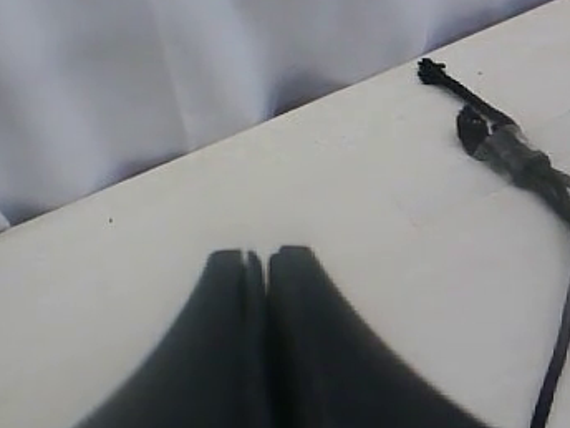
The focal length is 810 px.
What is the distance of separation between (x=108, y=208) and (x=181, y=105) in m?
0.083

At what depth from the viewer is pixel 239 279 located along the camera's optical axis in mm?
106

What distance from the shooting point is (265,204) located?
0.522 metres

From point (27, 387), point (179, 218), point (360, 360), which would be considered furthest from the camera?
point (179, 218)

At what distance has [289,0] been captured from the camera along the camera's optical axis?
20.05 inches

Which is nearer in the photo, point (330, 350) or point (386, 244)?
point (330, 350)

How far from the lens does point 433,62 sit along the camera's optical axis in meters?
0.576

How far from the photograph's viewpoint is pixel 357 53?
0.571 meters

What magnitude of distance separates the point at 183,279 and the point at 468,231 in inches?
6.76

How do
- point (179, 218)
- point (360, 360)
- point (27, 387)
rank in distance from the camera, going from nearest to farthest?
point (360, 360) < point (27, 387) < point (179, 218)

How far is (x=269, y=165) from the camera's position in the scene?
0.542 metres

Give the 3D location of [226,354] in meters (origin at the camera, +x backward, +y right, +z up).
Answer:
(-0.087, -0.006, -0.014)

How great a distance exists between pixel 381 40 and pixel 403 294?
19.6cm

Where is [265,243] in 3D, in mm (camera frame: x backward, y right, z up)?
(-503, -12, -18)

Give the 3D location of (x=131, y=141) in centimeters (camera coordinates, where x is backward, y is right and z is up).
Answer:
(-53.7, -10.2, 4.8)

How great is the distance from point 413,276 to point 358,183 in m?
0.077

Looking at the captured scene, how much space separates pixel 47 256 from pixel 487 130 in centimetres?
29.1

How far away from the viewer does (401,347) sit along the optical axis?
17.69 inches

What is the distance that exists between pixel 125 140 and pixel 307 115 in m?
0.128

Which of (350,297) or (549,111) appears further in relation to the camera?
(549,111)

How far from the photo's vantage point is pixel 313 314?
0.095 m

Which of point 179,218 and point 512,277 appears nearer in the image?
point 512,277

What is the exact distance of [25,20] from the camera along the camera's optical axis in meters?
0.438
